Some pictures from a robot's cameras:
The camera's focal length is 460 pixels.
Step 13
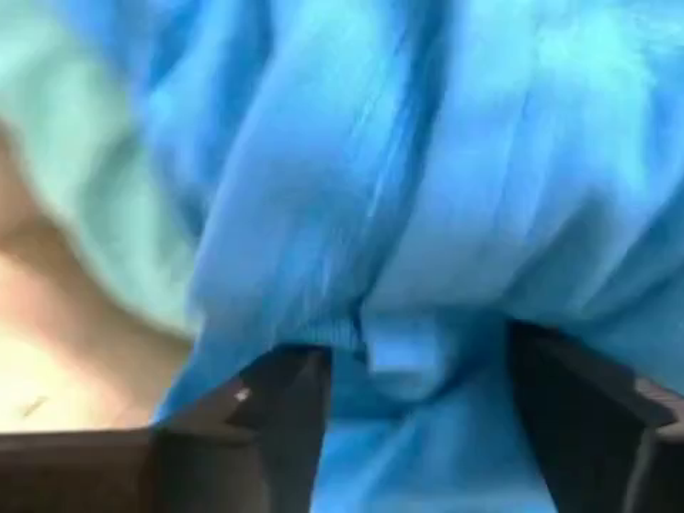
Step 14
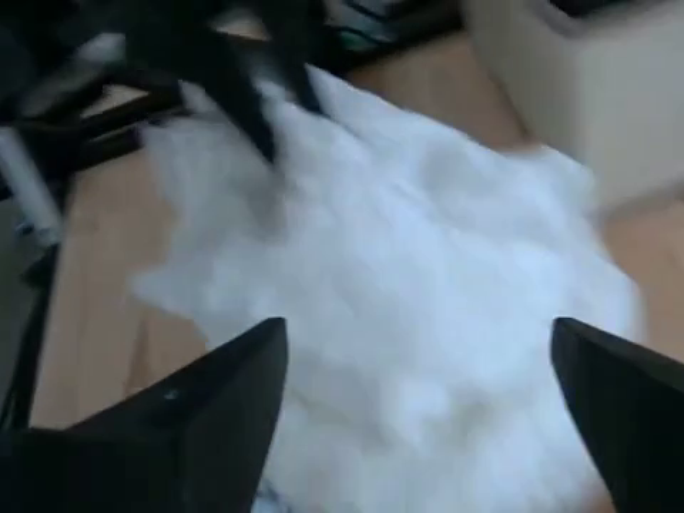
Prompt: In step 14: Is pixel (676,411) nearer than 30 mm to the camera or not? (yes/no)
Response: No.

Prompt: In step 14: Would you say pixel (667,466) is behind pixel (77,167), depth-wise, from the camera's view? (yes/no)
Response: No.

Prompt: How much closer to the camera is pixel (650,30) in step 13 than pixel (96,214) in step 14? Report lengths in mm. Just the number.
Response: 513

